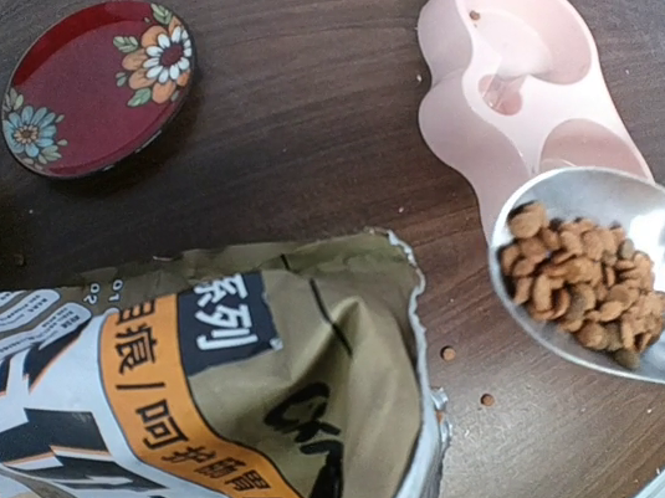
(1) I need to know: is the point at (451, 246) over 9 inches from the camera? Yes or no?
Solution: Yes.
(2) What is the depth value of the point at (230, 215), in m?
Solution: 0.267 metres.
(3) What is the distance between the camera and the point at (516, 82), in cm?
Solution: 26.5 centimetres.
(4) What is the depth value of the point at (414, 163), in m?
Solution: 0.292 metres.
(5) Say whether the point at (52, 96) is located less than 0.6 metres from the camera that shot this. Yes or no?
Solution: Yes.
